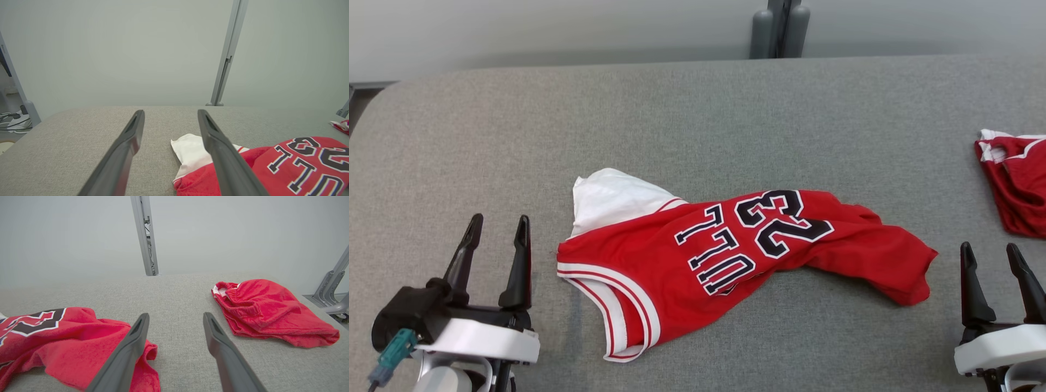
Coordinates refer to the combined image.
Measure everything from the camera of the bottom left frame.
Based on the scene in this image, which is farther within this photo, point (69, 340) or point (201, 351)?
point (201, 351)

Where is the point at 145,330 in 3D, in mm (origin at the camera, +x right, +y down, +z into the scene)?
(-20, 17, 92)

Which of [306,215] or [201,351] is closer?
[201,351]

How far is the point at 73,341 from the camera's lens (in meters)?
0.14

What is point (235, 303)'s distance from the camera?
0.21 meters

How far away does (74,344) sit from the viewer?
0.13 meters

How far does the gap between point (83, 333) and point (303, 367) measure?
0.886 feet

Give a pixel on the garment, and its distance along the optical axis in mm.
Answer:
(54, 342), 136 mm

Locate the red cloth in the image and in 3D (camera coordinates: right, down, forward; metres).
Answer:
(267, 310), at (0.136, 0.009, 0.193)

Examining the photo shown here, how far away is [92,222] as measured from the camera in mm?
561

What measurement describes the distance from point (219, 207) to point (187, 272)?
0.31m

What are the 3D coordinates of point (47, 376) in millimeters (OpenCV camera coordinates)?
(-161, 92, 164)

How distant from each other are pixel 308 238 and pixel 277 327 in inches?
29.16

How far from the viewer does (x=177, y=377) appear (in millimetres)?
159

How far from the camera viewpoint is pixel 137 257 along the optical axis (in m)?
0.66

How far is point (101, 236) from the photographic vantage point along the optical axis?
1.948ft

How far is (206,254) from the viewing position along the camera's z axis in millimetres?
660

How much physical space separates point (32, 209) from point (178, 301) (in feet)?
2.46

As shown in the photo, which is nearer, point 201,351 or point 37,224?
point 201,351
